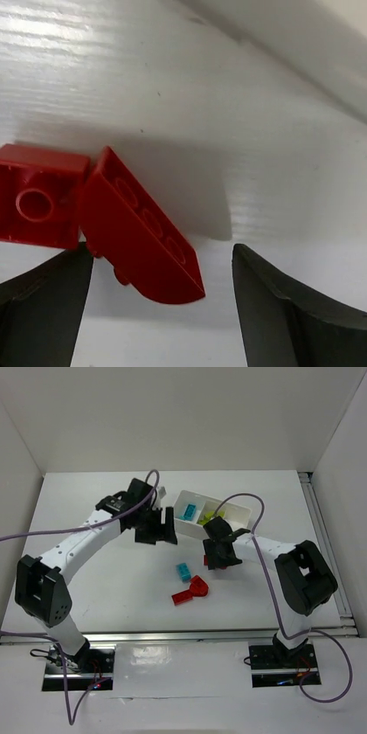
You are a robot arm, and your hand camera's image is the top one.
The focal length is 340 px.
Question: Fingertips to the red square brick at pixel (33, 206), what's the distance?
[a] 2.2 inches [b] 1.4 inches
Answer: [a] 2.2 inches

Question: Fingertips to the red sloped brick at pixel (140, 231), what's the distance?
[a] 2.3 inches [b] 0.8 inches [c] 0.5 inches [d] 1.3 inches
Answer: [d] 1.3 inches

